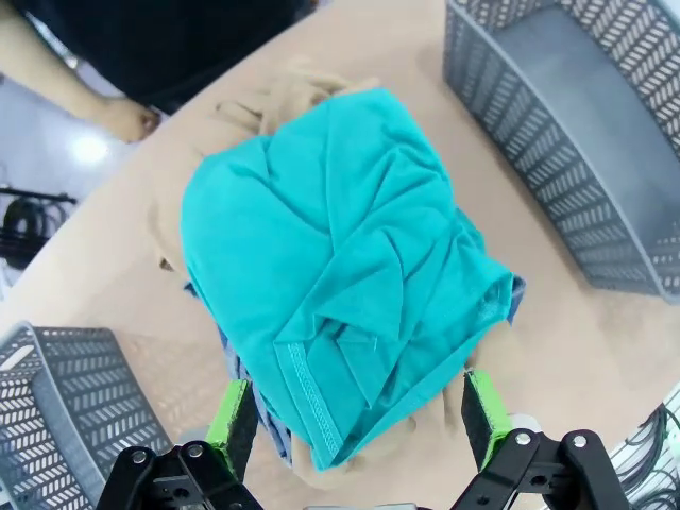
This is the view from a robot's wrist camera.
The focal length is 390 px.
Point (x=503, y=94) — depth? (in mm)
=> 266mm
How far is it from point (x=214, y=245) over to point (x=598, y=71)? (in mm)
=> 432mm
What is the true 3D distance from point (x=503, y=94) to point (x=131, y=296)? (in mm)
=> 416mm
Depth difference? point (x=85, y=287) vs. point (x=253, y=329). (in mm)
=> 167mm
What's the distance from my viewpoint to point (x=214, y=245)? (in mm)
=> 216mm
What's the distance to point (x=598, y=71) from the camera position? (in mm)
=> 328mm
